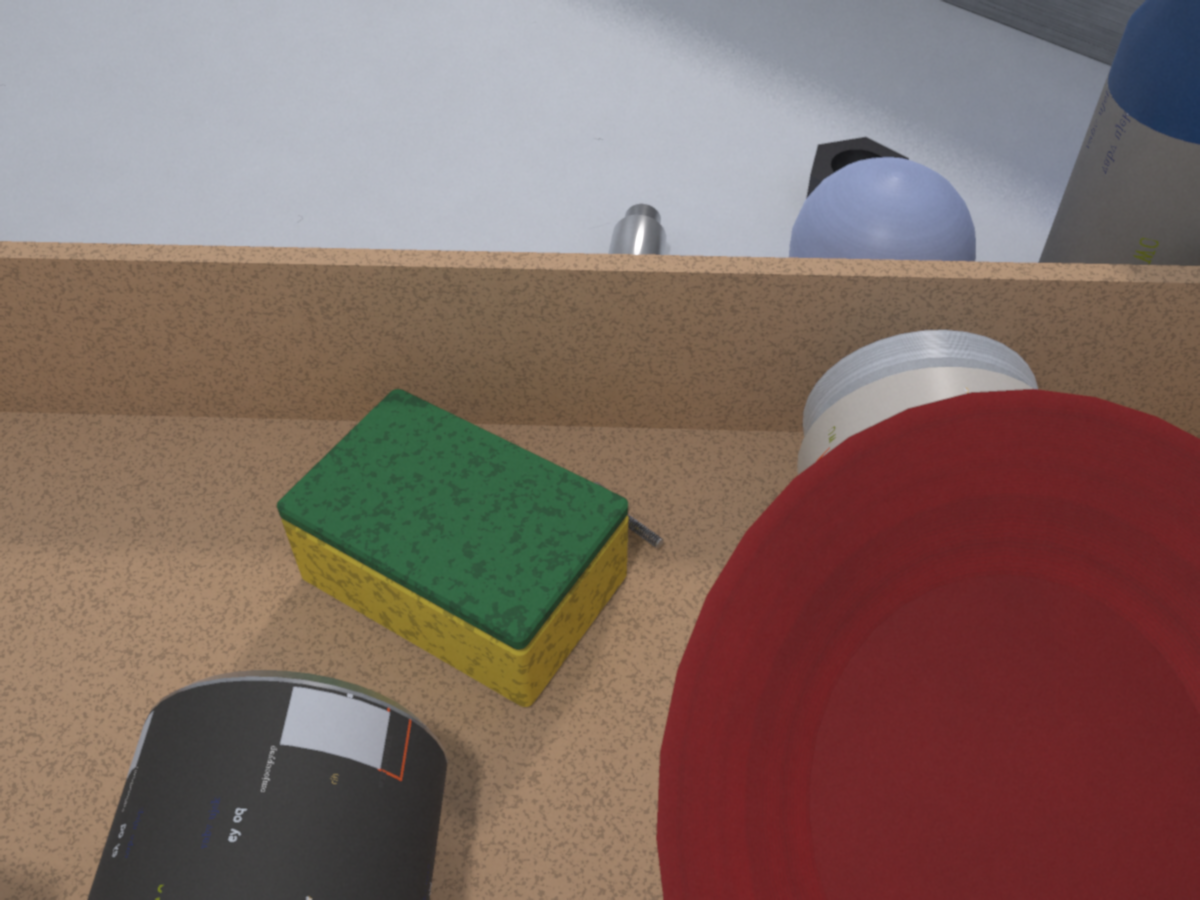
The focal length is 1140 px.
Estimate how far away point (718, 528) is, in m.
0.37
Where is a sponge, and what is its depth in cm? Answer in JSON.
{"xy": [459, 542], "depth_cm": 32.3}
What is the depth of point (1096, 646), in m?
0.26
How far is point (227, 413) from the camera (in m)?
0.41
